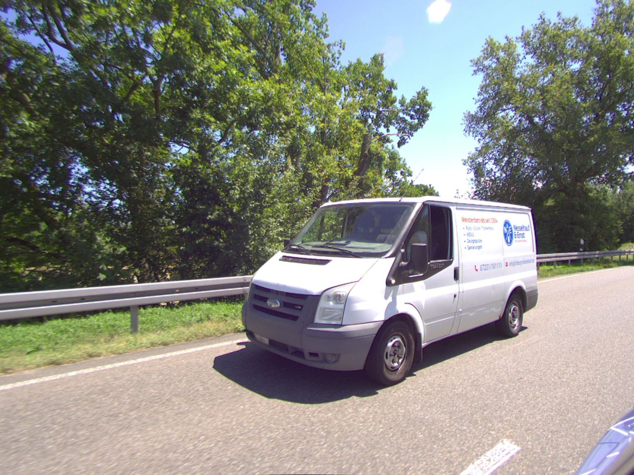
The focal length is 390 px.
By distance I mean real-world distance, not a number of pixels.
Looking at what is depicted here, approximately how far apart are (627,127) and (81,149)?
96.3 feet

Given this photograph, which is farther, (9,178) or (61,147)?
(9,178)

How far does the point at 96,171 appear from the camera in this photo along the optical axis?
383 inches

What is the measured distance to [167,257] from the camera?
32.8 feet

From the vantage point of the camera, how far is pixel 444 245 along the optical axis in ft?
14.9

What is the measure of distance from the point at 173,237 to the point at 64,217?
2.84 m

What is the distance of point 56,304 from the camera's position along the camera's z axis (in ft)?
16.6

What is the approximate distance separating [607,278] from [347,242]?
13.0 m

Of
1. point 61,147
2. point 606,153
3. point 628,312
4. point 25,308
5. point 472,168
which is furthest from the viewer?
point 472,168

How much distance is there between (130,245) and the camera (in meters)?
9.65

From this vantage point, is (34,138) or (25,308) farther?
(34,138)

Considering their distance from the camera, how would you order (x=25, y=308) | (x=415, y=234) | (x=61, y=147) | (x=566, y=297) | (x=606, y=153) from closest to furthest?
(x=415, y=234) < (x=25, y=308) < (x=61, y=147) < (x=566, y=297) < (x=606, y=153)

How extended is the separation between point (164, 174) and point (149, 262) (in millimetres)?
2472

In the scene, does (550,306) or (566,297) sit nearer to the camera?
(550,306)

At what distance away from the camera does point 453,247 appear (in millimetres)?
5267

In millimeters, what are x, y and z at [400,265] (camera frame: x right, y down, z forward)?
(867, 280, 4131)

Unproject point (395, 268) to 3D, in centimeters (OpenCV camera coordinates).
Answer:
(81, 31, 410)

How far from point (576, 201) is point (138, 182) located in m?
28.5

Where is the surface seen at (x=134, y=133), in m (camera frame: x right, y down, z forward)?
(-3.88, -2.13, 8.25)

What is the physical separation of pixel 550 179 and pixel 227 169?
74.1 feet

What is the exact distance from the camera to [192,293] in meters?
6.32

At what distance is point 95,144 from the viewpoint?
373 inches

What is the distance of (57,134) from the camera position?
26.2 feet
